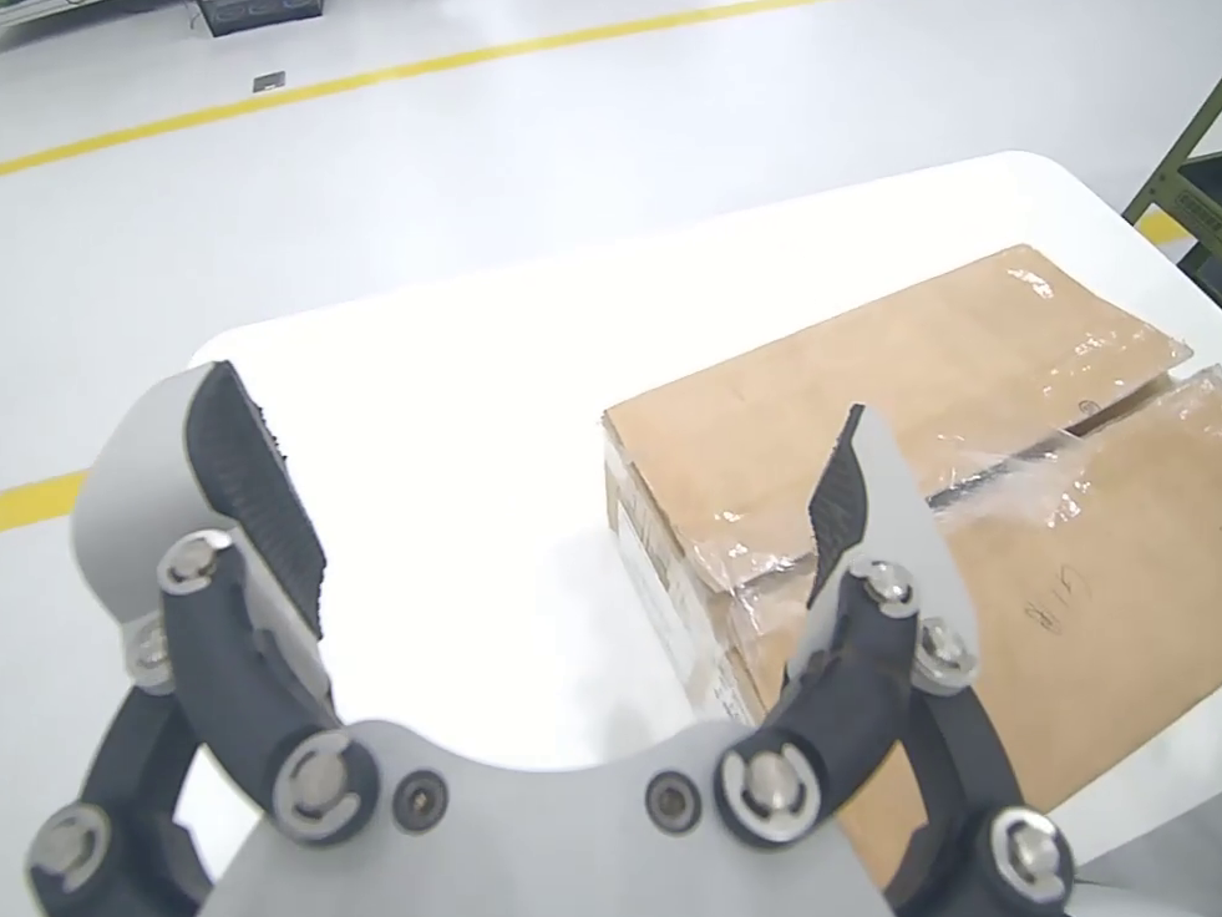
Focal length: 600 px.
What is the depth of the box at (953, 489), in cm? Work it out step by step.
True size ≈ 24.8 cm
Opposite edges: (865, 306), (1093, 777)
Apparent size = sqrt((1093 - 865)^2 + (777 - 306)^2) = 523 px
Depth = focal length * true size / apparent size = 600 * 24.8 / 523 = 28.5 cm
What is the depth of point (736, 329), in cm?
56.7
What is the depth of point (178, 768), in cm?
7.6
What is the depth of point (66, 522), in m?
1.216
